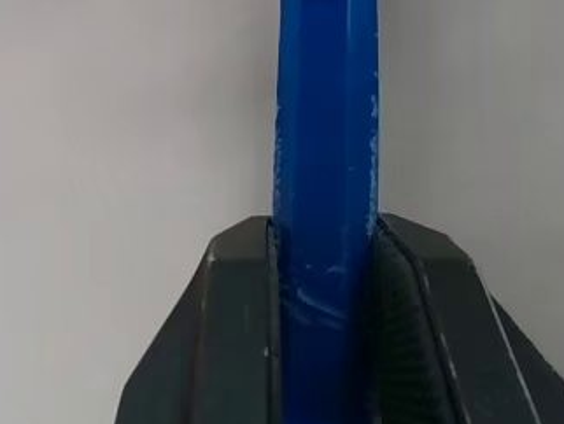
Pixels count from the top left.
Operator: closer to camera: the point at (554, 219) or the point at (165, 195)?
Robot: point at (554, 219)
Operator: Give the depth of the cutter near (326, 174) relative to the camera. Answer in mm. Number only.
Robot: 93
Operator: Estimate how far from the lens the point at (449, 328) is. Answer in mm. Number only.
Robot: 70
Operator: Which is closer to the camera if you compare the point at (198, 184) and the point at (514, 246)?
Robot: point at (514, 246)
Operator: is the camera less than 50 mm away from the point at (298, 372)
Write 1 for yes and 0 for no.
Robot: 0
